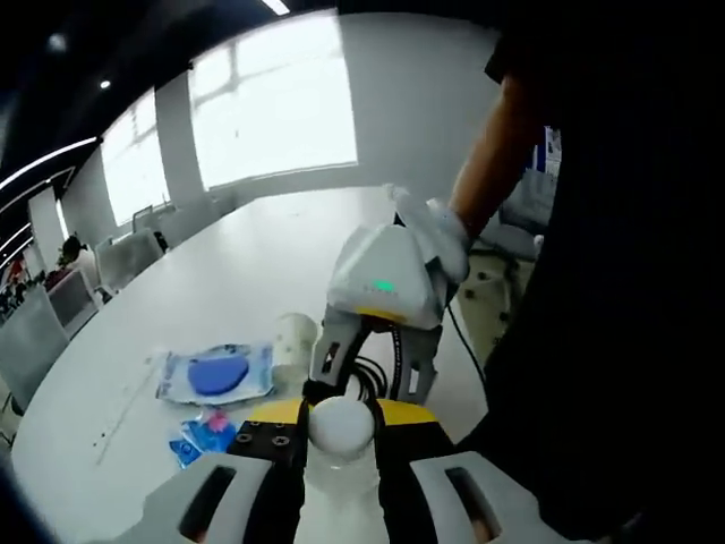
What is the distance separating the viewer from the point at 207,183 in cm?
221.0

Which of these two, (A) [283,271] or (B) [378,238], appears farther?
(A) [283,271]

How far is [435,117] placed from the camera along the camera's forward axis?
4.914ft

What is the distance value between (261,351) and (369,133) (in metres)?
1.946

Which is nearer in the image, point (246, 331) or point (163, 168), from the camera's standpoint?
point (246, 331)

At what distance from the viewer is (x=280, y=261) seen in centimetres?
68.4

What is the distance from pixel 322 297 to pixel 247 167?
2268mm

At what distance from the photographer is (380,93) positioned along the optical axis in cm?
146.5

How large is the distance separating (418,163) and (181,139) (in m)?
2.610

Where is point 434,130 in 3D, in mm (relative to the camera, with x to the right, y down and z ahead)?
(670, -1282, 1574)

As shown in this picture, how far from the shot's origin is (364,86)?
4.754ft

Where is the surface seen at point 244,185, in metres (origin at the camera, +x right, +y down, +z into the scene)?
(-1.145, -1.084, 2.195)

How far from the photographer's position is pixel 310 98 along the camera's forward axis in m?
1.603

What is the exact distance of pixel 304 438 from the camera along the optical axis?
86 millimetres

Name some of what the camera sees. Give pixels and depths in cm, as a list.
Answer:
- blue pouch [214, 374]: 33.1 cm
- white cup [295, 338]: 32.4 cm
- small blue-and-pink packet [204, 438]: 23.5 cm

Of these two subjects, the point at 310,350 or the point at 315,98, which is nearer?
the point at 310,350

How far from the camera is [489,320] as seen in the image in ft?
4.660

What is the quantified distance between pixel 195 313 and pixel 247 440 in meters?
0.569
